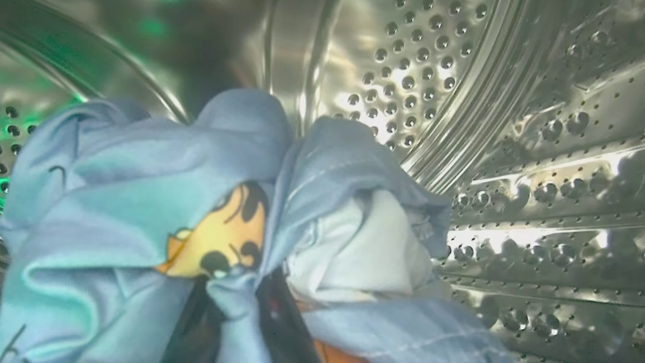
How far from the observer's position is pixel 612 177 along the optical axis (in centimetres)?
23.3

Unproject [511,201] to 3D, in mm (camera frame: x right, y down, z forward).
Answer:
(114, 13, 273)

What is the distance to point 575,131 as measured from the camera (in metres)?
0.251

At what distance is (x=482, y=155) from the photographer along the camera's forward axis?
28.8cm

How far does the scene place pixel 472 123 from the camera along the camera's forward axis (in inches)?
11.30

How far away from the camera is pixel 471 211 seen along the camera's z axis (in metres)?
0.287

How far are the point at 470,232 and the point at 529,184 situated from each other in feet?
0.147

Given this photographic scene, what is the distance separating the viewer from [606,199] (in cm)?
23.3

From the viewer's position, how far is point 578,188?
0.245 meters

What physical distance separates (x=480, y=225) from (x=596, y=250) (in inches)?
2.59

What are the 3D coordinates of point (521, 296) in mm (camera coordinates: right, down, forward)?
(109, 65, 246)

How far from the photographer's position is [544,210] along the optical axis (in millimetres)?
257

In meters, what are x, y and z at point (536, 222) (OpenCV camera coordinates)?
(0.121, 0.024, 0.258)

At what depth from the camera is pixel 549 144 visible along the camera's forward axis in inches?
10.28
